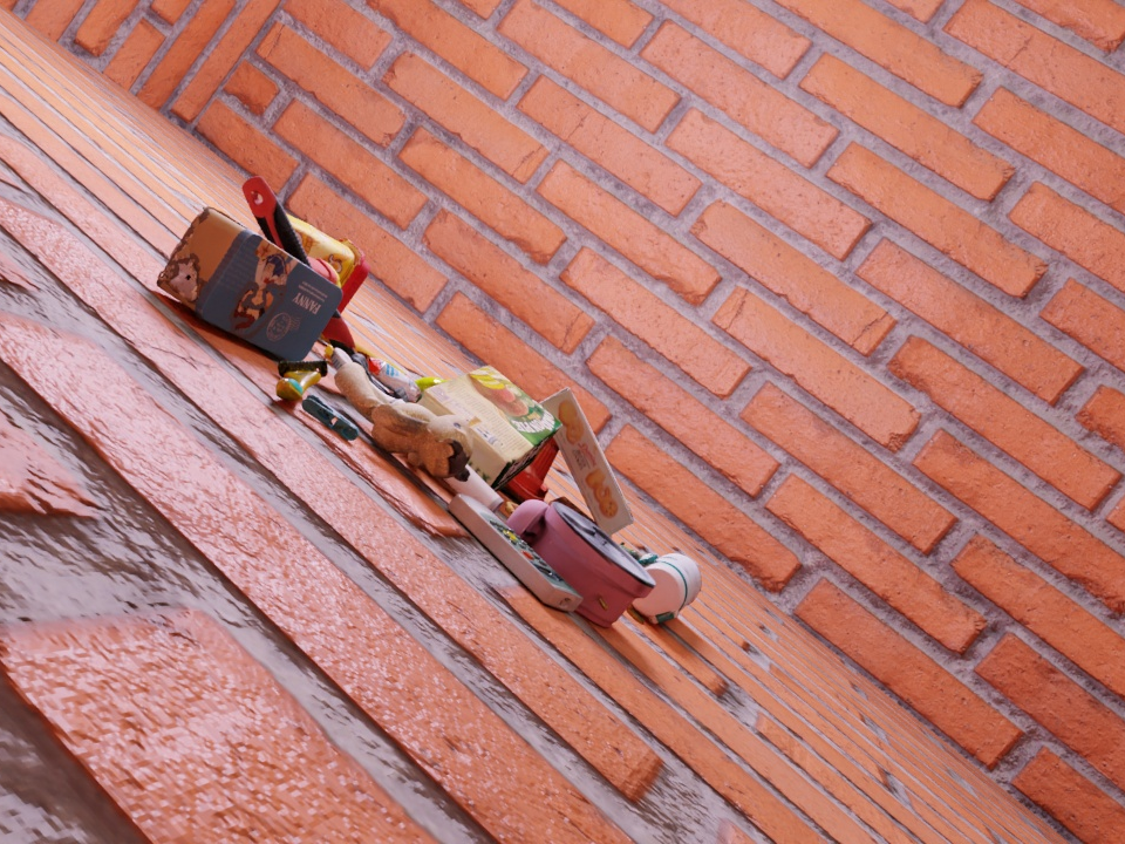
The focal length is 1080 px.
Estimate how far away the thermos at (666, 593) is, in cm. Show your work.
Edges: (664, 554), (664, 622)
Real size across the view ≈ 7.8 cm
Size in pixels = 622 - 554 = 68 px
Depth = focal length · real size / size in pixels = 1080 · 7.8 / 68 = 123.9 cm
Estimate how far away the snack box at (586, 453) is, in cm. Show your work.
Edges: (554, 393), (621, 529)
Real size across the view ≈ 19.0 cm
Size in pixels = √((621 - 554)² + (529 - 393)²) = 152 px
Depth = focal length · real size / size in pixels = 1080 · 19.0 / 152 = 135.0 cm
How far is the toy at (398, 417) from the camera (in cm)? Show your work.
Edges: (335, 382), (469, 459)
Real size across the view ≈ 13.8 cm
Size in pixels = √((469 - 335)² + (459 - 382)²) = 155 px
Depth = focal length · real size / size in pixels = 1080 · 13.8 / 155 = 96.2 cm
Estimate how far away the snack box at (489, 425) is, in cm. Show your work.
Edges: (432, 384), (517, 474)
Real size across the view ≈ 13.1 cm
Size in pixels = √((517 - 432)² + (474 - 384)²) = 124 px
Depth = focal length · real size / size in pixels = 1080 · 13.1 / 124 = 114.1 cm
